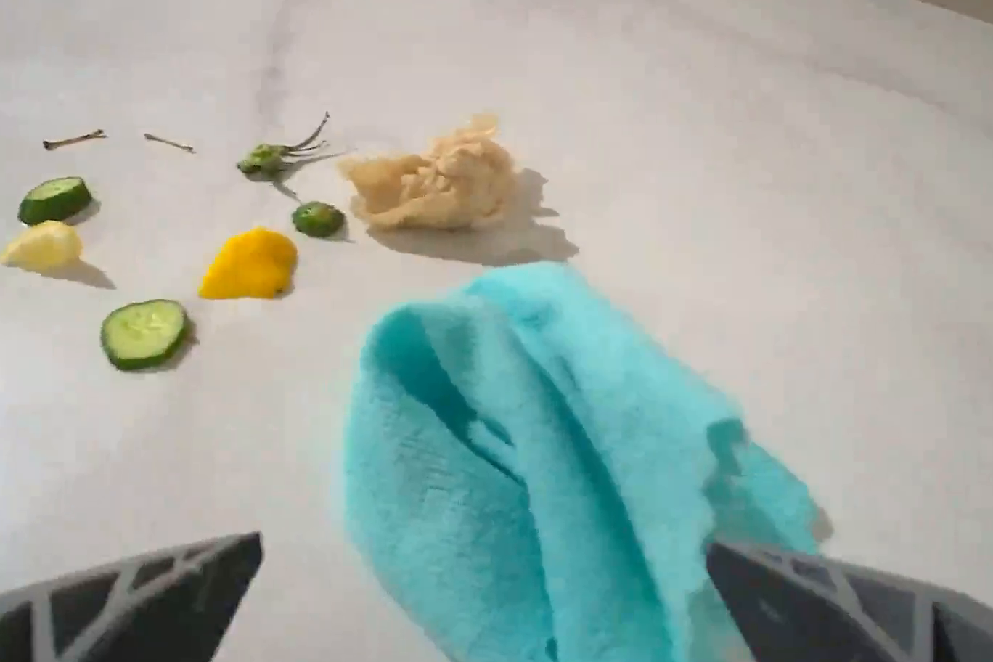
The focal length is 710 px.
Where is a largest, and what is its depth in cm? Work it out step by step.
Position in the image: (145, 334)
Edges: (101, 343), (192, 328)
Span in pixels = sqrt((192 - 101)**2 + (343 - 328)**2) = 92 px
Real span ~ 2.9 cm
Distance from the camera = focal length * real span / span in pixels = 710 * 2.9 / 92 = 22.4 cm
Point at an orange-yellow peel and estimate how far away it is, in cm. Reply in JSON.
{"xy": [249, 265], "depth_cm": 24.7}
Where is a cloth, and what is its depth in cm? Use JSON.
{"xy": [543, 500], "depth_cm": 15.8}
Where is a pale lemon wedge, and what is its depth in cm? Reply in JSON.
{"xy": [44, 247], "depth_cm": 24.3}
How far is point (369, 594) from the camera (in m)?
0.168
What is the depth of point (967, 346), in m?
0.259
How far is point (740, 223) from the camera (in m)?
0.309
